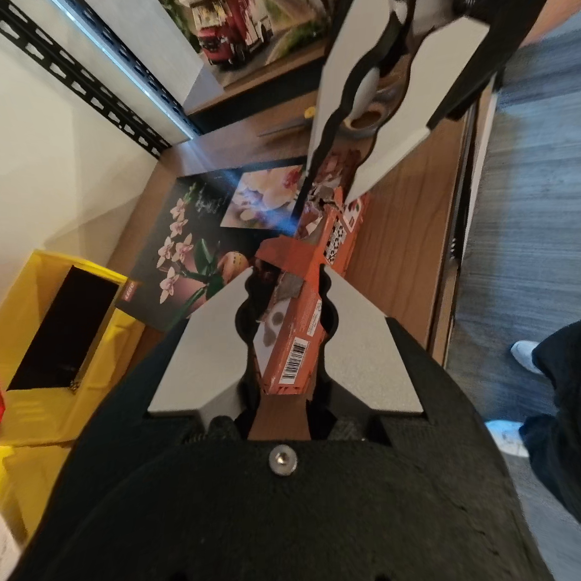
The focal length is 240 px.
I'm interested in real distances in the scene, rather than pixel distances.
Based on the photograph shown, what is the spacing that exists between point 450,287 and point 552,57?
1792 millimetres

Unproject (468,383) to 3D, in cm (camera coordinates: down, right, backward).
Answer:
(40.8, 78.0, -106.9)

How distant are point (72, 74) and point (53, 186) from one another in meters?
0.199

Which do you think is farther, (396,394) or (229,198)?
(229,198)

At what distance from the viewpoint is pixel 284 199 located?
21.0cm

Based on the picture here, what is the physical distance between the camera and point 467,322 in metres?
1.145

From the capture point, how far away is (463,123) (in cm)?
21.3

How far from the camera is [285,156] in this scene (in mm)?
327

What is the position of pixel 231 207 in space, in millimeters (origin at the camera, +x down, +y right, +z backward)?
(-84, -60, -247)

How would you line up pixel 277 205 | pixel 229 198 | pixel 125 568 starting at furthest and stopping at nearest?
1. pixel 229 198
2. pixel 277 205
3. pixel 125 568

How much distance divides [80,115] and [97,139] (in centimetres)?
4.1

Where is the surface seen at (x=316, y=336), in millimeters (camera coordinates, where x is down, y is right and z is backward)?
(37, 21, -196)

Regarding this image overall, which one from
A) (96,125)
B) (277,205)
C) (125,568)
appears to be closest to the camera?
(125,568)

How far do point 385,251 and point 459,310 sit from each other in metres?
1.222

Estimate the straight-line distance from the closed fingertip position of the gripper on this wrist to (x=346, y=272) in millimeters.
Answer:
86

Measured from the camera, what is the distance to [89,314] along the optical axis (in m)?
0.410

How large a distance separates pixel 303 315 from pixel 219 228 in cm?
13.4

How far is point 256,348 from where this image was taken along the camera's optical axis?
17.3 cm

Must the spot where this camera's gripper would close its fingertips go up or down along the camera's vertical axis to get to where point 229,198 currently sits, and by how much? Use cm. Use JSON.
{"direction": "up", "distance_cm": 8.2}

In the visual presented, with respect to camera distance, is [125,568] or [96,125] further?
[96,125]

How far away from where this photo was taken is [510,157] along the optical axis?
1.286m

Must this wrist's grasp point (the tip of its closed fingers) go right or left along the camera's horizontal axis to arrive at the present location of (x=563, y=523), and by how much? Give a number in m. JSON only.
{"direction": "right", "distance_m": 0.918}

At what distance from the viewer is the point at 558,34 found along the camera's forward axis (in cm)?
137.4

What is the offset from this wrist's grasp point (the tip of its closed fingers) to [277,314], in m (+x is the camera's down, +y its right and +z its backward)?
(0.032, -0.009, -0.020)

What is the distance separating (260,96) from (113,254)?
448 mm

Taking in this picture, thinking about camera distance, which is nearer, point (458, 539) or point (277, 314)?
point (458, 539)

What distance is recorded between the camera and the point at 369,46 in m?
0.135
